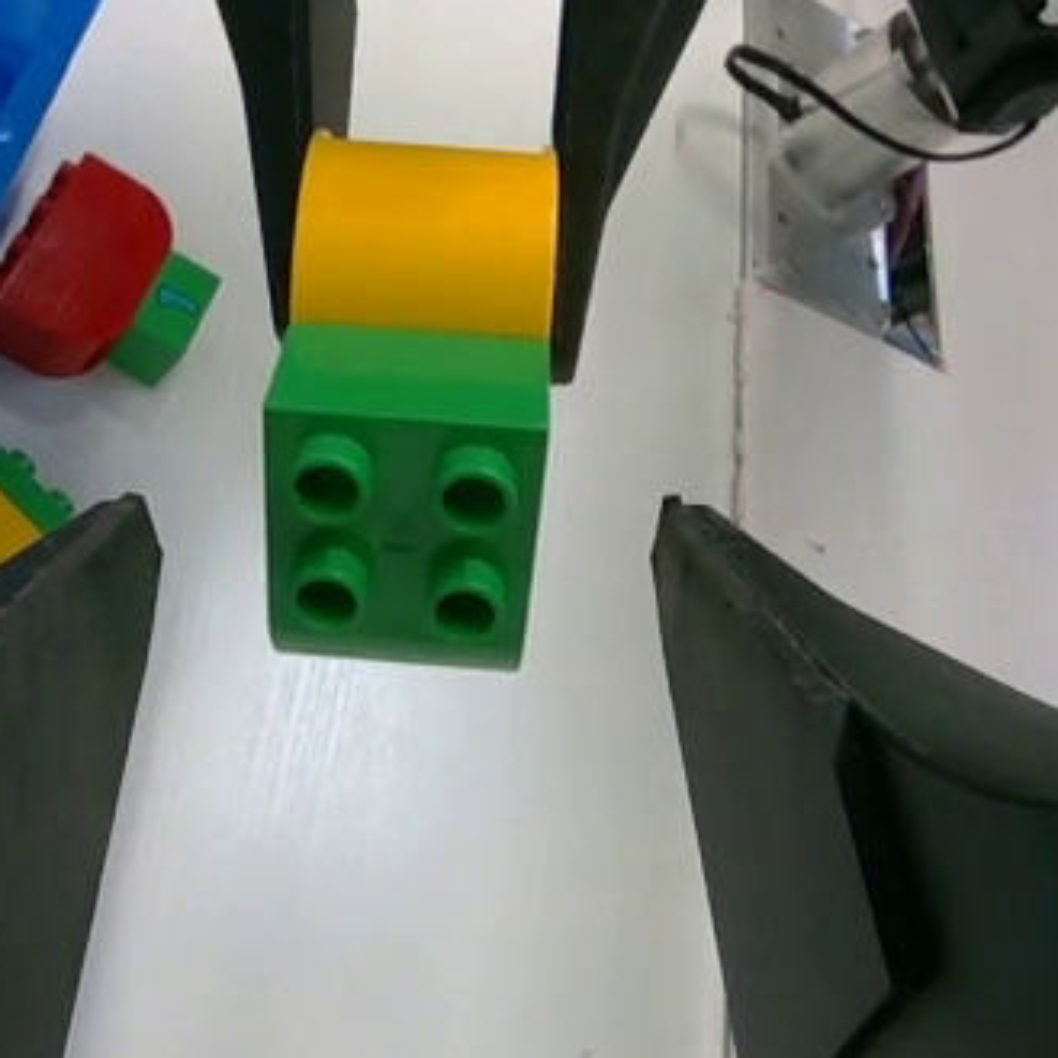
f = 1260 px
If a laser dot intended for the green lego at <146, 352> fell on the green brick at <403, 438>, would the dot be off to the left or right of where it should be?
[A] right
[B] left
A
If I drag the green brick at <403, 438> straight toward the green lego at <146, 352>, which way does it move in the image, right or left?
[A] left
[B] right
A
